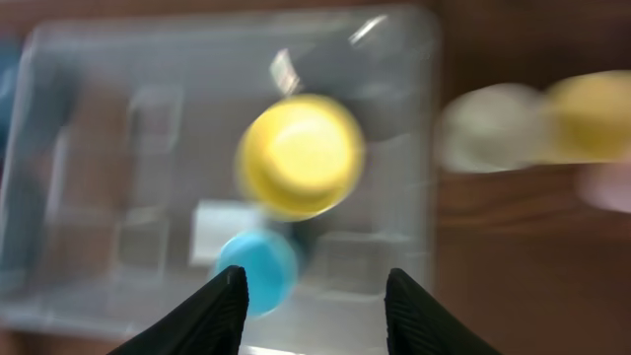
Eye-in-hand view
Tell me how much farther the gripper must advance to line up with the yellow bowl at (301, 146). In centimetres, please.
26.9

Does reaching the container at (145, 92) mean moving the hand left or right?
left

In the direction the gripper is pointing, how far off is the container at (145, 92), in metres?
0.367

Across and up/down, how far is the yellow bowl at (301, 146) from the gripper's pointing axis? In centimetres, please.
1.5 to the left, then 4.8 down

